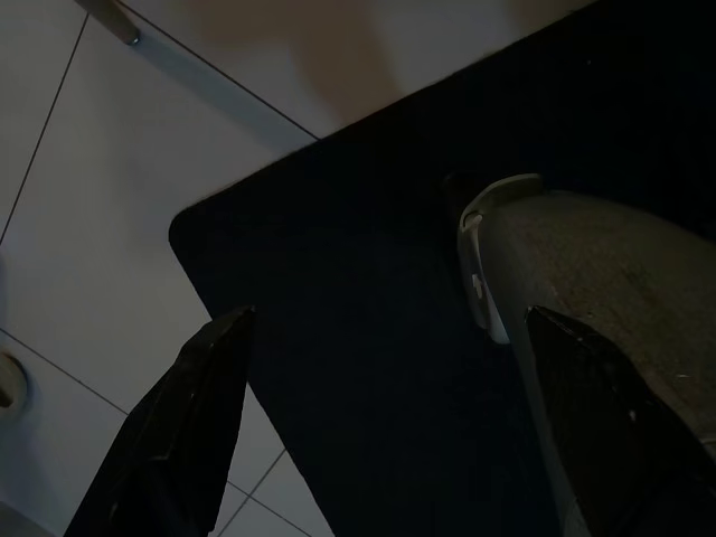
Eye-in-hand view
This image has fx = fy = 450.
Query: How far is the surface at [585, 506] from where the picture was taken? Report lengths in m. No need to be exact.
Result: roughly 0.08 m
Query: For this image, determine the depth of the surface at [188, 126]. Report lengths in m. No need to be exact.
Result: roughly 0.60 m
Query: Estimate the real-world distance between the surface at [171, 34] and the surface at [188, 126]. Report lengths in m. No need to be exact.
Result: roughly 0.11 m
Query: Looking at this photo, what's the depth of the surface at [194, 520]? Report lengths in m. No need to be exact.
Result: roughly 0.07 m
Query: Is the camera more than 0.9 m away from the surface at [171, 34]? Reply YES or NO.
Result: NO
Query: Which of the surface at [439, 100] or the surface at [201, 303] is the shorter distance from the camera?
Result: the surface at [439, 100]
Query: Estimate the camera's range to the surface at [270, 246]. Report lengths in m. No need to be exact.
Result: roughly 0.63 m
